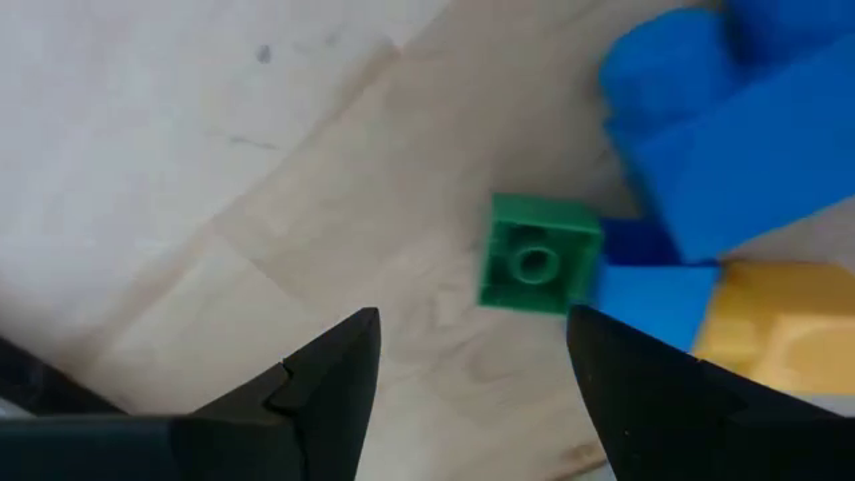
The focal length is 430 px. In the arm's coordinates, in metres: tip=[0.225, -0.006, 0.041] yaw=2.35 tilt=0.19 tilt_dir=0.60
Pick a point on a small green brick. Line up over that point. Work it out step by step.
Small green brick: at (537, 254)
Where the gripper would land: (465, 236)
Gap right in the image ≈ 0.022 m
Gap up in the image ≈ 0.002 m
Image right, in the arm's axes = (cos(yaw), sin(yaw)) = (cos(2.35), sin(2.35)) = (-0.703, 0.711)
Image up, in the arm's axes = (-sin(yaw), cos(yaw)) = (-0.711, -0.703)
Move = gap right · image right + gap up · image up = 0.022 · (-0.703, 0.711) + 0.002 · (-0.711, -0.703) = (-0.017, 0.014) m
Goal = tip + move = (0.225, -0.006) + (-0.017, 0.014) = (0.208, 0.008) m
Length of the move = √((-0.017)² + 0.014²) = 0.022 m
Lined up already (within 0.02 m)? 0.022 ≥ 0.02, so no
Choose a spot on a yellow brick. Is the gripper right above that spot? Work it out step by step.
Yellow brick: at (788, 340)
Where the gripper would land: (465, 236)
Gap right in the image ≈ 0.091 m
Gap up in the image ≈ -0.013 m
Image right, in the arm's axes = (cos(yaw), sin(yaw)) = (cos(2.35), sin(2.35)) = (-0.703, 0.711)
Image up, in the arm's axes = (-sin(yaw), cos(yaw)) = (-0.711, -0.703)
Move = gap right · image right + gap up · image up = 0.091 · (-0.703, 0.711) + (-0.013) · (-0.711, -0.703) = (-0.055, 0.074) m
Goal = tip + move = (0.225, -0.006) + (-0.055, 0.074) = (0.170, 0.068) m
Length of the move = √((-0.055)² + 0.074²) = 0.092 m
Lined up (within 0.02 m)? 0.092 ≥ 0.02, so no
